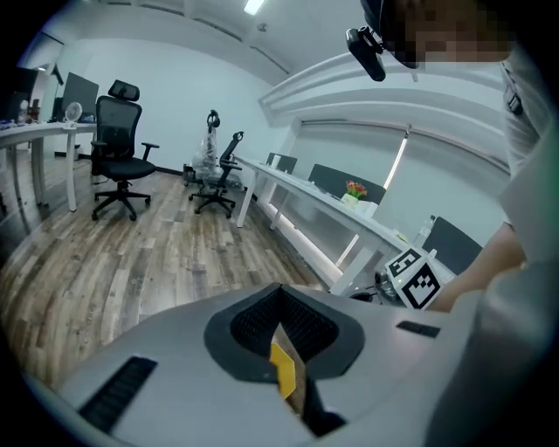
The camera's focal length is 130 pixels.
Operator: Which is farther out, the spot at <222, 151> or the spot at <276, 224>?
Robot: The spot at <222, 151>.
Operator: Ranking the spot at <214, 237> and the spot at <362, 211> by distance from the camera, which comes out farther?
Robot: The spot at <214, 237>.
Operator: Measure the spot at <390, 152> to the spot at <362, 211>, straight line.
Robot: 0.87 m.
Operator: Which is nearer to the camera, would you say: the spot at <353, 130> or the spot at <390, 152>?
Robot: The spot at <390, 152>.
